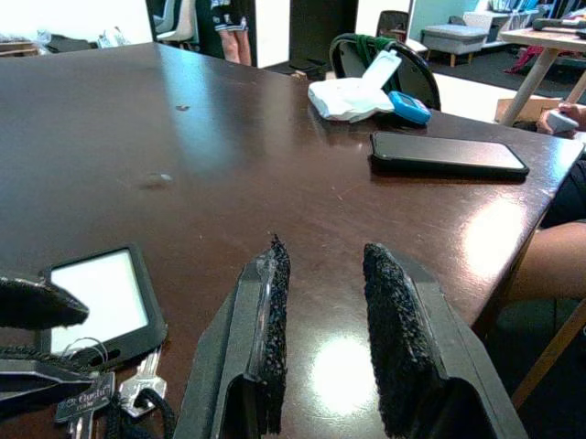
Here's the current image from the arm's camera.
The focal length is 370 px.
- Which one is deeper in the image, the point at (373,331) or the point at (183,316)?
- Comparing the point at (373,331) and the point at (183,316), the more distant object is the point at (183,316).
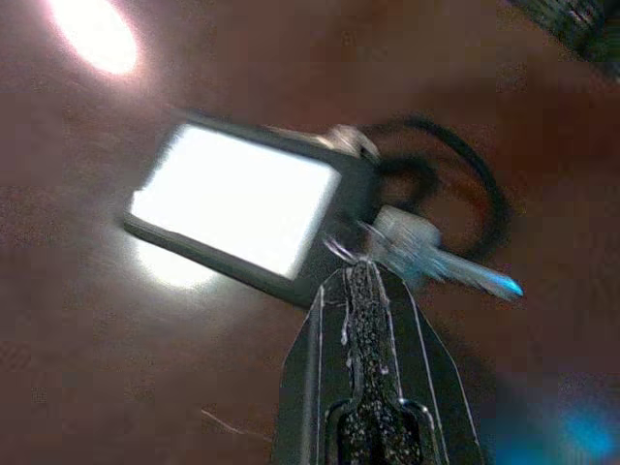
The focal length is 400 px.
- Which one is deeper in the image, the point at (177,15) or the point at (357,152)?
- Comparing the point at (177,15) and the point at (357,152), the more distant object is the point at (177,15).
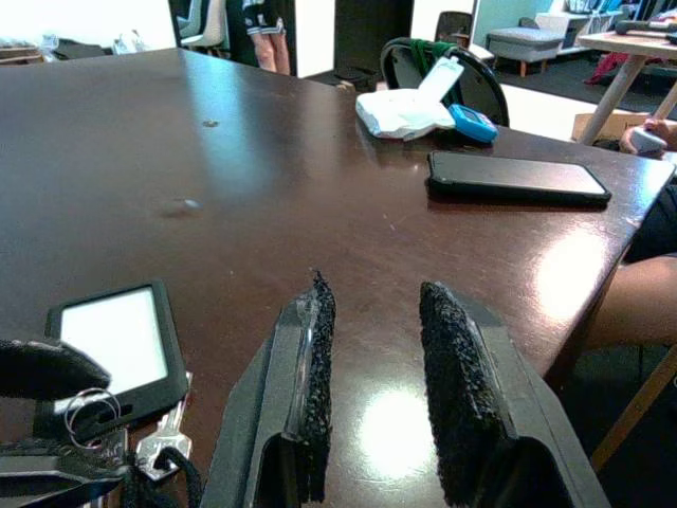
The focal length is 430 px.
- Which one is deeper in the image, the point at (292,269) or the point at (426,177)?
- Comparing the point at (292,269) and the point at (426,177), the more distant object is the point at (426,177).
